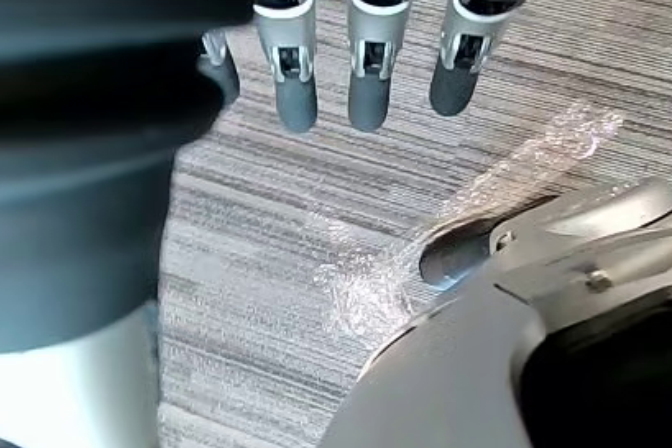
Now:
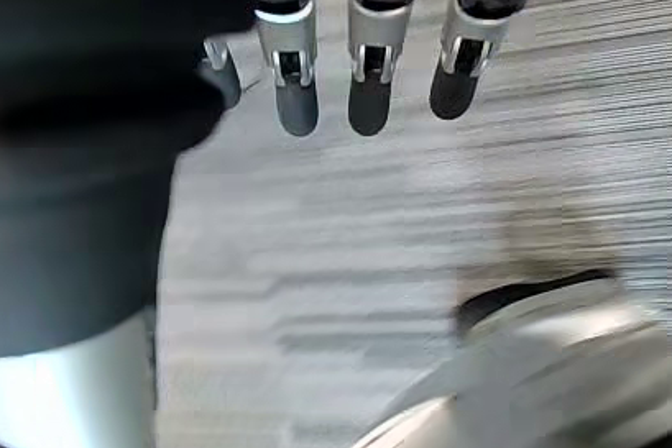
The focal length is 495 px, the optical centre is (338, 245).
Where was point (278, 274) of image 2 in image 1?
hidden
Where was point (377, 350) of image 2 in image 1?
hidden
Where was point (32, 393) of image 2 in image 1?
on the gripper
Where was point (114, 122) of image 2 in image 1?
on the gripper
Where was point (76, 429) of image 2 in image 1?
on the gripper
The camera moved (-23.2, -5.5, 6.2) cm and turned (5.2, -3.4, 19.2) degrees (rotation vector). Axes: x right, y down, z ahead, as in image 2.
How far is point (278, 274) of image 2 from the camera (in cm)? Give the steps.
Match in image 1: hidden, so can't triangulate
Depth ≈ 61.1 cm
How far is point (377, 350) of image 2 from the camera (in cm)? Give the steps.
Match in image 1: hidden, so can't triangulate
Depth ≈ 58.4 cm
